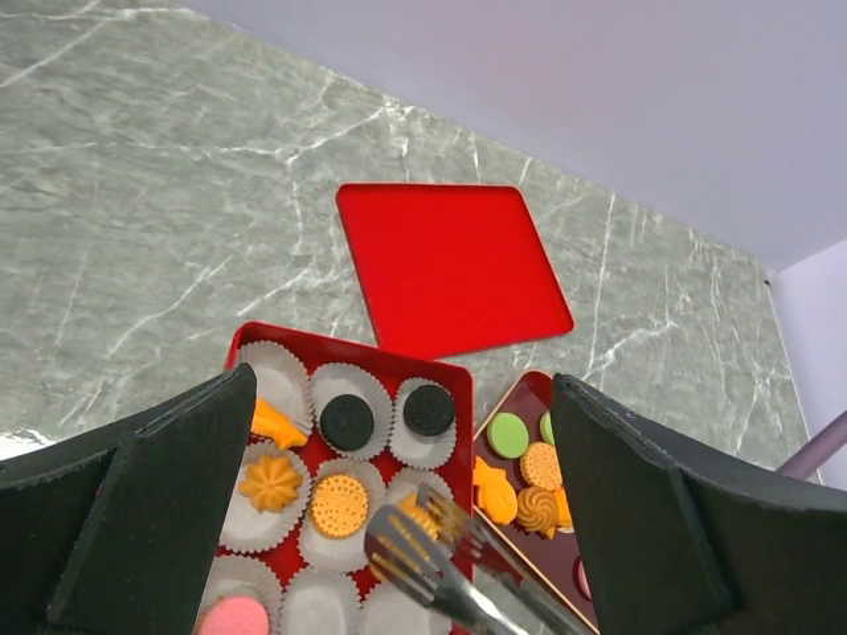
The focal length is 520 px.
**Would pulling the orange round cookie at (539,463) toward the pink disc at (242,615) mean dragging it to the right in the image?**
no

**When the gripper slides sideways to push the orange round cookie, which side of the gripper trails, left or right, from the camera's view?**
left

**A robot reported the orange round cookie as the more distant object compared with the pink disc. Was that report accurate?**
yes

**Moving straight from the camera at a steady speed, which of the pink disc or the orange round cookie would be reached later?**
the orange round cookie

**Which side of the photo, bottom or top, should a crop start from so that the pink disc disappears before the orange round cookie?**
bottom

